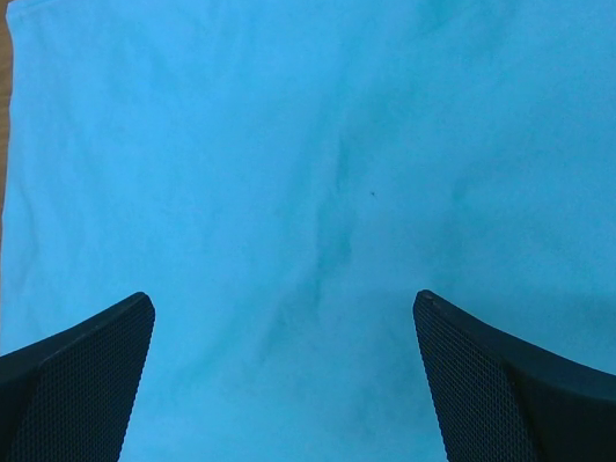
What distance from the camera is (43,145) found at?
1.292 feet

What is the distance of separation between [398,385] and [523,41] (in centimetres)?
18.1

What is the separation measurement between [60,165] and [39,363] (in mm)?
344

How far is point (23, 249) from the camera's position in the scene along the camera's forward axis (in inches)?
15.83

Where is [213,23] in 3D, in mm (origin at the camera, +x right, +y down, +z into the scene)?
(-64, -141, 309)

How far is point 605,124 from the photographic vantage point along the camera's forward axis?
202mm

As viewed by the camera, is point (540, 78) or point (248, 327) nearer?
point (540, 78)

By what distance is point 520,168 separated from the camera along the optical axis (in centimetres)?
21.7

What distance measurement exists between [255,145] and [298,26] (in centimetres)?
7.6

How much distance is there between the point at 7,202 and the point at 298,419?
344mm

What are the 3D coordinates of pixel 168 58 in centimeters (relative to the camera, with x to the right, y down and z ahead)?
(-10.1, -12.4, 32.7)

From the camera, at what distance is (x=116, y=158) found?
1.144 feet

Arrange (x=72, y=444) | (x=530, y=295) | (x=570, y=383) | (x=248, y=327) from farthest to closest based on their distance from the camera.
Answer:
(x=248, y=327)
(x=530, y=295)
(x=72, y=444)
(x=570, y=383)

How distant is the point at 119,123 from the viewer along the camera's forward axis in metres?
0.35

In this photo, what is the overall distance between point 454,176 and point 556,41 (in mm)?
75

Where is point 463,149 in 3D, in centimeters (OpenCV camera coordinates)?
(7.8, -4.0, 23.0)

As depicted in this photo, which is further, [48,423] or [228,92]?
[228,92]

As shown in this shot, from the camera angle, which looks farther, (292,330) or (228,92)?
(228,92)

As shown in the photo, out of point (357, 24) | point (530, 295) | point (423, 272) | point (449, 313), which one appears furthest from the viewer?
point (357, 24)

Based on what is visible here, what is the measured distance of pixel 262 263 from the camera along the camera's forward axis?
0.925 ft

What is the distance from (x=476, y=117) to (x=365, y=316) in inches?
4.63

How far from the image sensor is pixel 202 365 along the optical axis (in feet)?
0.99

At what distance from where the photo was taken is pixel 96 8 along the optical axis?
1.207ft
